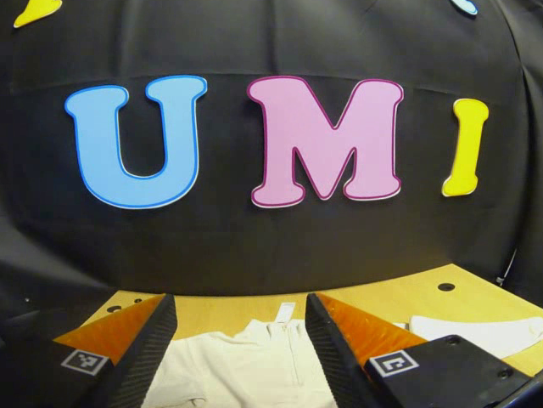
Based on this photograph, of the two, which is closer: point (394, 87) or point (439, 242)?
point (394, 87)

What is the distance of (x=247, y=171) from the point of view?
0.575 m

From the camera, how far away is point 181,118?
0.515 m

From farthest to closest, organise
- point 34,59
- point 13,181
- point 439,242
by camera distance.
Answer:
point 439,242
point 13,181
point 34,59

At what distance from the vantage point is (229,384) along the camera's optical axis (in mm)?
381

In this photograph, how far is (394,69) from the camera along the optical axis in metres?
0.540

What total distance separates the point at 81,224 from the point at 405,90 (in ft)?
2.928

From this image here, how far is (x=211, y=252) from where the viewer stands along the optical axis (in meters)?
0.635

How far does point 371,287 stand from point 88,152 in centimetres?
84.2

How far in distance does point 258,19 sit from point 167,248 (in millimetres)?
646

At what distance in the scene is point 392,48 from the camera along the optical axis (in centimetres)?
52.3

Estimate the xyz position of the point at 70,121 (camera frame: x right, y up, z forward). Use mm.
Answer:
(-458, 207, 470)

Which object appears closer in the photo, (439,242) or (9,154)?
(9,154)

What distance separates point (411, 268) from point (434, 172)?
32.4cm

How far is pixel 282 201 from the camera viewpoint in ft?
1.976

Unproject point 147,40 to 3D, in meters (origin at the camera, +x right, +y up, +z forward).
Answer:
(-0.268, 0.407, 0.450)

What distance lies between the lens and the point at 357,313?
0.409 feet

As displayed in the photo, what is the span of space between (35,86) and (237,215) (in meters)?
0.644

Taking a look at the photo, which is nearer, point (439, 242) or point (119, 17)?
point (119, 17)

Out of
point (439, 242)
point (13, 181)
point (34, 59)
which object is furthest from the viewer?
point (439, 242)

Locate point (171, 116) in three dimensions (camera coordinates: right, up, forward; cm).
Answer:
(-20.6, 20.6, 51.0)

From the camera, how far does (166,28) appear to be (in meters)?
0.450

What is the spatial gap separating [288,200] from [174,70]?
408 millimetres
